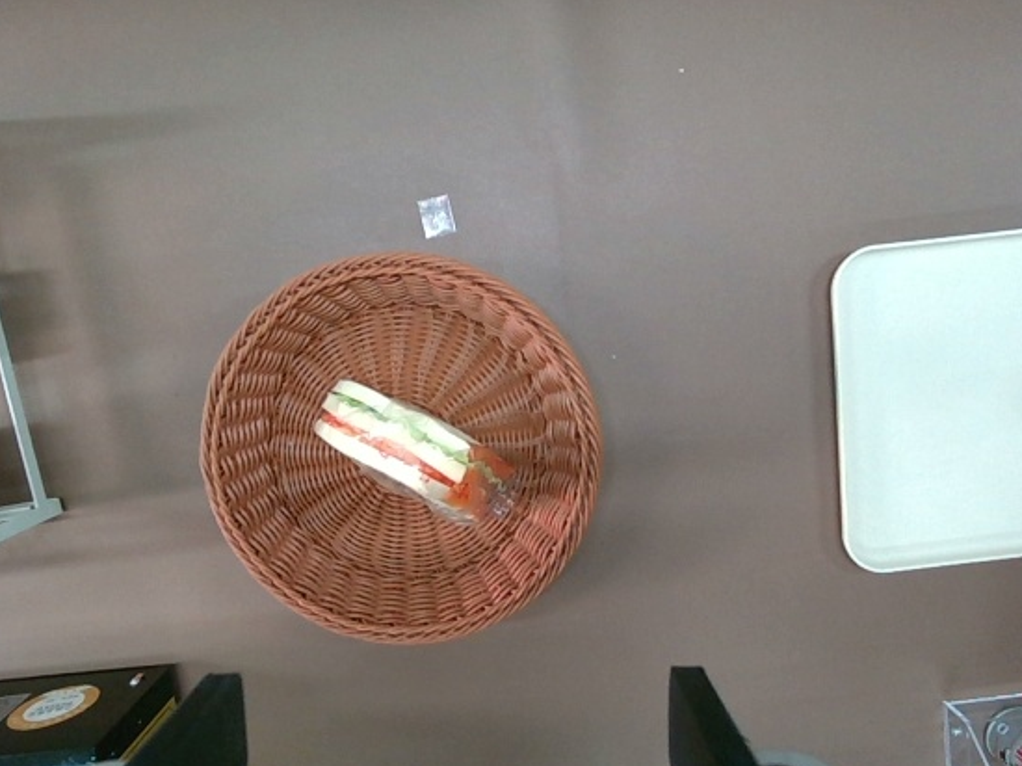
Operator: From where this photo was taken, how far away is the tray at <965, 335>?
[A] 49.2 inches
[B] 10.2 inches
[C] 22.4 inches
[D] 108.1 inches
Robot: [C] 22.4 inches
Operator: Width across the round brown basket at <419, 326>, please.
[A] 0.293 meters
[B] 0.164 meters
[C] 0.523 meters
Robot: [A] 0.293 meters
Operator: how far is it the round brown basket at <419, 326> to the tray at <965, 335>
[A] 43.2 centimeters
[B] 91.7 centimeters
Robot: [A] 43.2 centimeters
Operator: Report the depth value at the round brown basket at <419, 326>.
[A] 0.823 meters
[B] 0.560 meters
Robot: [B] 0.560 meters
